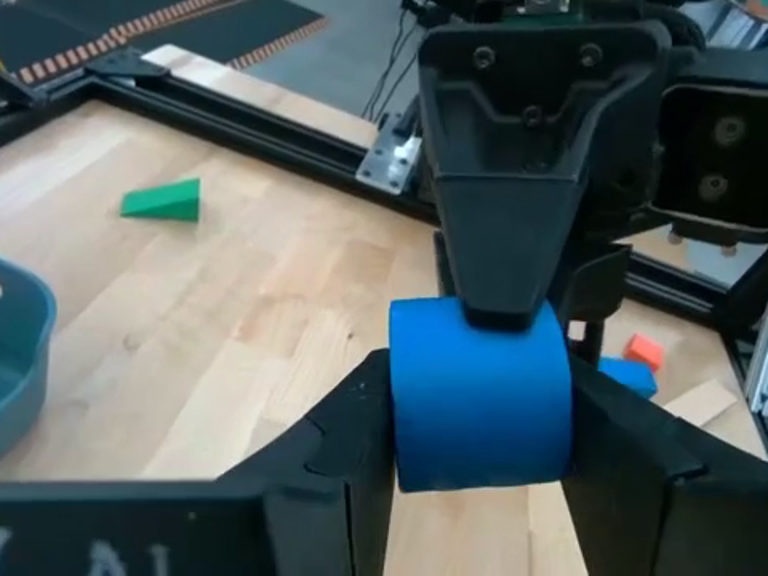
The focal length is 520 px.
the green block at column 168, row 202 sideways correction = Left by 21.9 cm
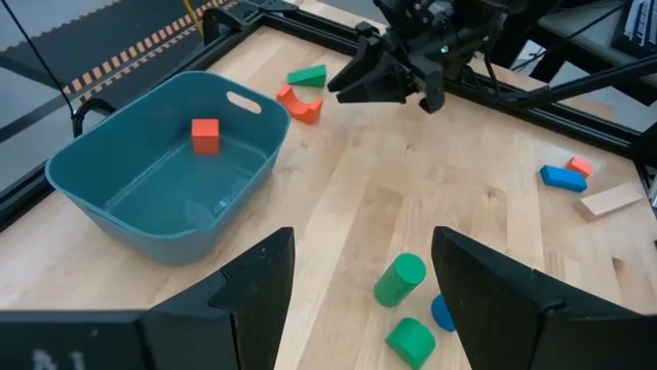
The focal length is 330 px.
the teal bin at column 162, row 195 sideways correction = Left by 19.3 cm
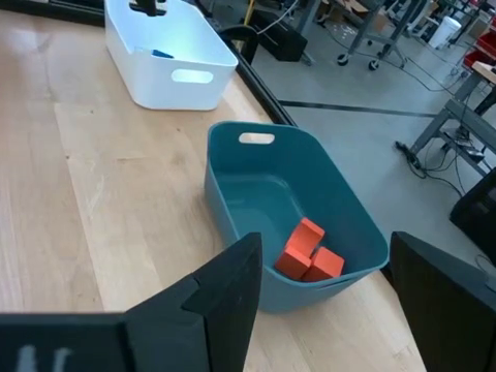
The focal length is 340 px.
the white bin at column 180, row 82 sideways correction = Left by 15.5 cm
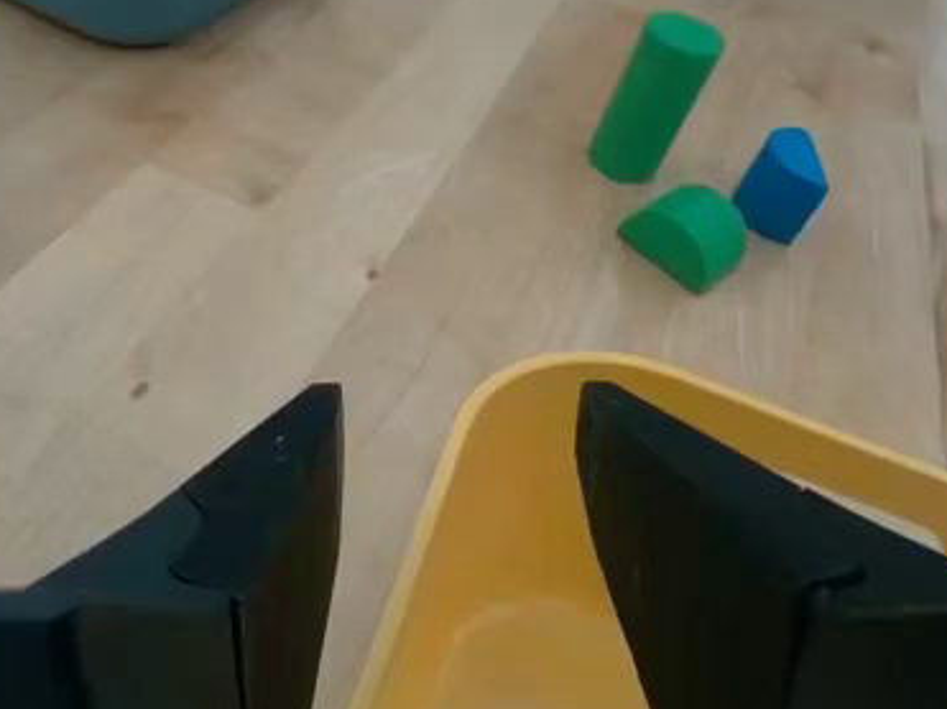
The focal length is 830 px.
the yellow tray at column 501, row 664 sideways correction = Right by 1.8 cm
